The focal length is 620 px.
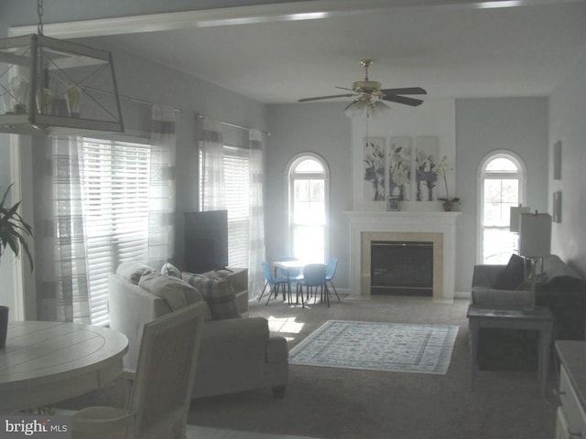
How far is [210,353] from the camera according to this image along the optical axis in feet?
14.7

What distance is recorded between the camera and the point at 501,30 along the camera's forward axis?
5.22m

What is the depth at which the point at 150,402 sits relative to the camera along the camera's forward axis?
265cm

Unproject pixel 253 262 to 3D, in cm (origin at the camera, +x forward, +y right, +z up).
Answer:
(888, -57, -61)

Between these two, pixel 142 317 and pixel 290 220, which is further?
pixel 290 220

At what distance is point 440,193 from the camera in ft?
30.5

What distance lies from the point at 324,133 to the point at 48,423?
7.58 metres

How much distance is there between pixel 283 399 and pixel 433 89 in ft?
17.0

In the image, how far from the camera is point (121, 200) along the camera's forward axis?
591 centimetres

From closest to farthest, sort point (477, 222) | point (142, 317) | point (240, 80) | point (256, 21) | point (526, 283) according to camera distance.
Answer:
1. point (256, 21)
2. point (142, 317)
3. point (526, 283)
4. point (240, 80)
5. point (477, 222)

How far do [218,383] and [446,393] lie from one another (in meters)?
1.82

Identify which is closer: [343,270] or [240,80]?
[240,80]

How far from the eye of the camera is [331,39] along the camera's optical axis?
5523mm

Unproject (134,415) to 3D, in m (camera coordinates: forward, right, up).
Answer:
(2.54, -0.65, -0.81)

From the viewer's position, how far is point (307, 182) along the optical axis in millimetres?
9844

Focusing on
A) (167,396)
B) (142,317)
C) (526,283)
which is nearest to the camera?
(167,396)

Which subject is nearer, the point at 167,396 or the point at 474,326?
the point at 167,396

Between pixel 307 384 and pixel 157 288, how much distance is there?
156cm

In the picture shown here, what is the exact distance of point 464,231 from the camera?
9281 mm

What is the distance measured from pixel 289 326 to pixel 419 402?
288cm

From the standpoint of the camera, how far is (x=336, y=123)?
9.59 meters

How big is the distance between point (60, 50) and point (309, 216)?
23.7 feet

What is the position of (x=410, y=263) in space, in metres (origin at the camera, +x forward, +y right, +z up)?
(9.38, 1.79, -0.68)
